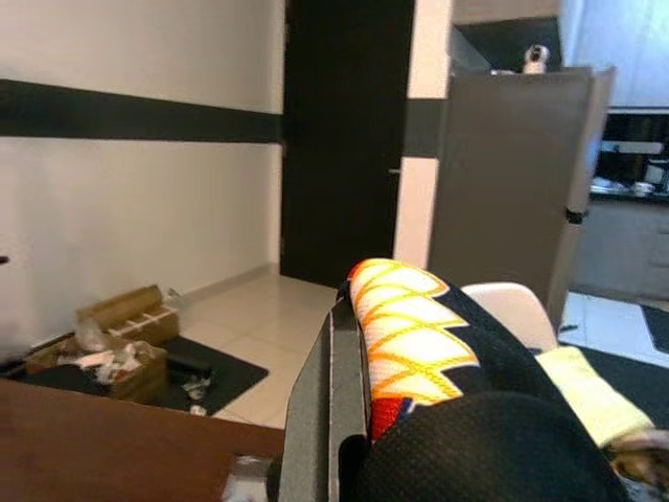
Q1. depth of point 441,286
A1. 95 millimeters

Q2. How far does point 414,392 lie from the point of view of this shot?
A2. 72 millimeters

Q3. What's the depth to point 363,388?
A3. 73 millimeters

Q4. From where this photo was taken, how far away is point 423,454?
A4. 69 millimeters

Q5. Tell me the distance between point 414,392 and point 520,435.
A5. 18 millimeters

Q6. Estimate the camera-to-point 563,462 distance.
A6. 68 millimeters

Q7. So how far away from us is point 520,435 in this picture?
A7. 69 millimeters

